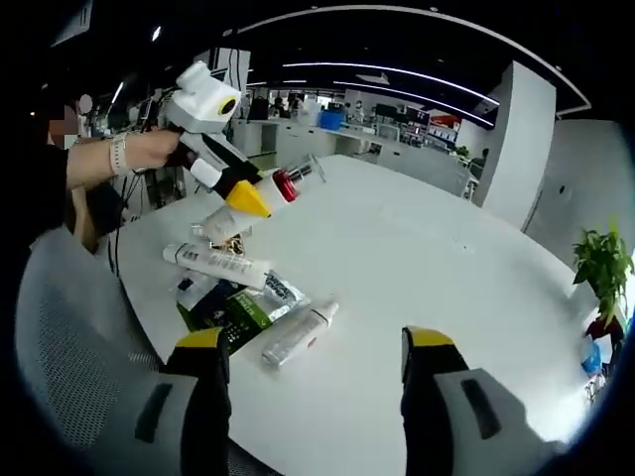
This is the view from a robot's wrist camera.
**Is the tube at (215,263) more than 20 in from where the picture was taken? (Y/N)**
N.

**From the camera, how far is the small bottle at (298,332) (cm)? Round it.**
21 cm.

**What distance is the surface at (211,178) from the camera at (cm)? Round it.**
19 cm.

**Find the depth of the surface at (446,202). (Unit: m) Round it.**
0.75 m.

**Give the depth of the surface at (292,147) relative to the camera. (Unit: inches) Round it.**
112 in.

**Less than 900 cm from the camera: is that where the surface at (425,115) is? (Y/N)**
Y.

